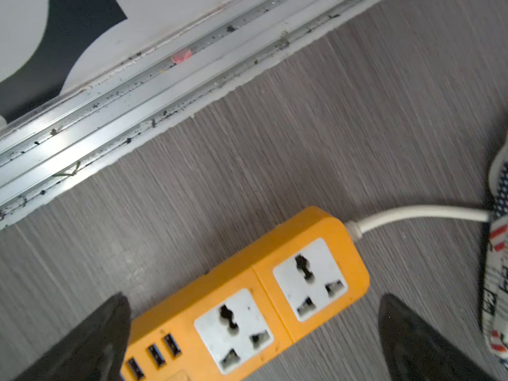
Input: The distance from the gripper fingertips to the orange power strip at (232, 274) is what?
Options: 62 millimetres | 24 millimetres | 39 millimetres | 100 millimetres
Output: 39 millimetres
